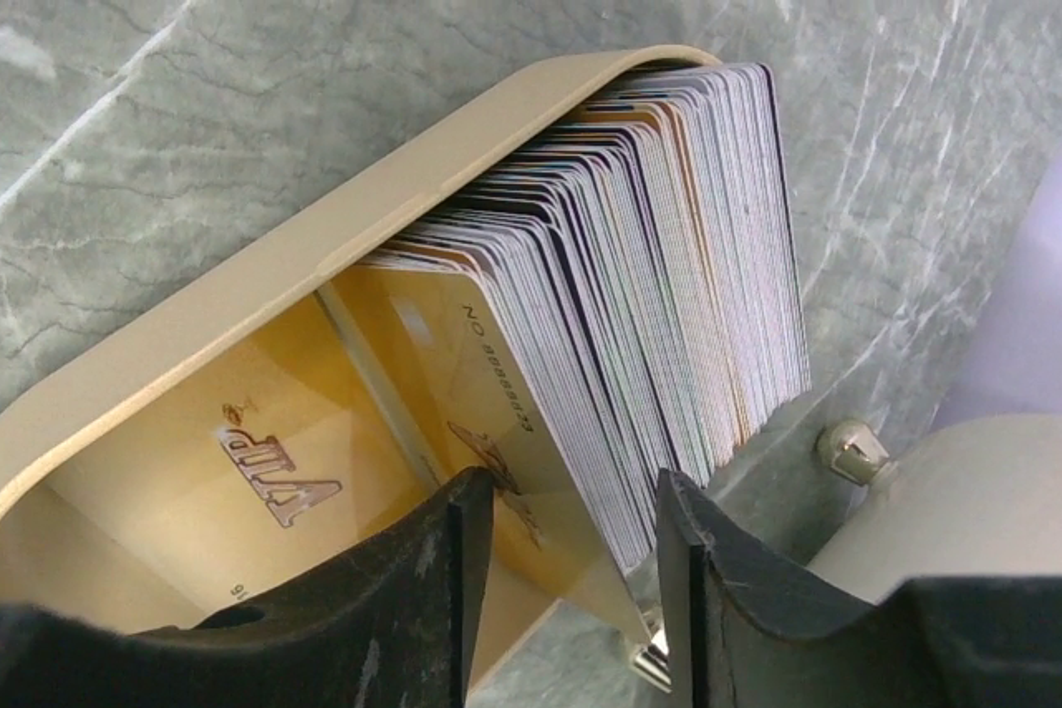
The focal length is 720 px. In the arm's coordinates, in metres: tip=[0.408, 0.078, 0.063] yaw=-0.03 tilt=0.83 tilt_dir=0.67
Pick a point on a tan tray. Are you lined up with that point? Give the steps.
Tan tray: at (176, 435)
Spot straight below the gripper: (573, 484)
Gap right in the picture ~ -0.062 m
Gap up in the picture ~ 0.012 m
Picture right, in the arm's axes = (cos(yaw), sin(yaw)) = (cos(-0.03), sin(-0.03)) = (1.000, -0.030)
Picture up, in the arm's axes = (-sin(yaw), cos(yaw)) = (0.030, 1.000)
Move = gap right * picture right + gap up * picture up = -0.062 * (1.000, -0.030) + 0.012 * (0.030, 1.000) = (-0.062, 0.014) m
New position = tip + move = (0.408, 0.078) + (-0.062, 0.014) = (0.346, 0.092) m
Distance to move = sqrt((-0.062)**2 + 0.014**2) = 0.064 m
Lined up (within 0.02 m)? 0.064 >= 0.02, so no
